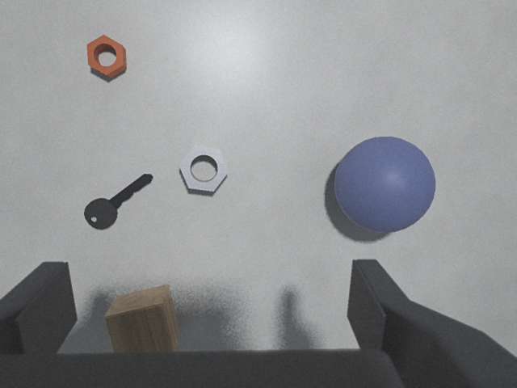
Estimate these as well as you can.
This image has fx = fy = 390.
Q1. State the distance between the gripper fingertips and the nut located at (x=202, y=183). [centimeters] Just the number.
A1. 10.9

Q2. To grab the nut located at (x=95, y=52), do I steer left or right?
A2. left

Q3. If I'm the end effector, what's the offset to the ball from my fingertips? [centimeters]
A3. right 8.4; up 1.2; forward 7.7

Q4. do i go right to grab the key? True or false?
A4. False

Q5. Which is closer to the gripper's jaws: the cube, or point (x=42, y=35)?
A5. cube

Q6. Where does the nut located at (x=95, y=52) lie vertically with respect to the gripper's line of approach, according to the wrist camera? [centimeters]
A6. up 7.7

